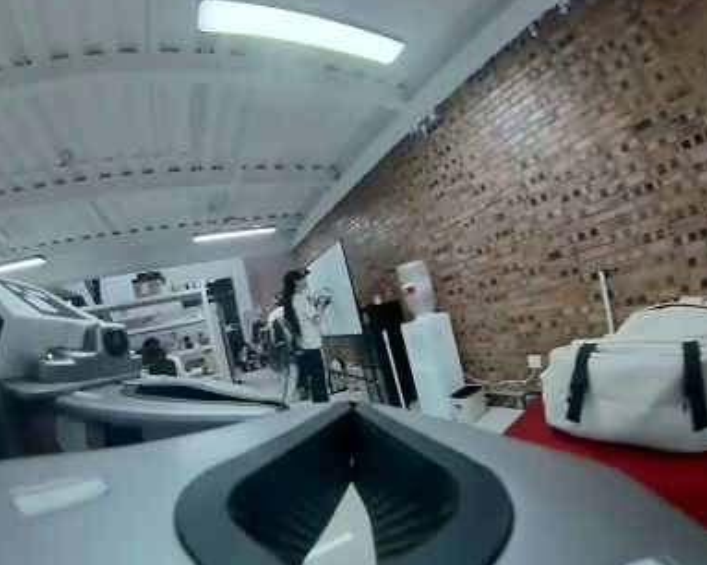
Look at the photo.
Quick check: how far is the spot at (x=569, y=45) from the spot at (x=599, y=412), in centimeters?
The distance is about 189.3 cm.

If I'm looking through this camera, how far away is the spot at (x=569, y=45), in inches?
The spot at (x=569, y=45) sits about 39.9 in away.

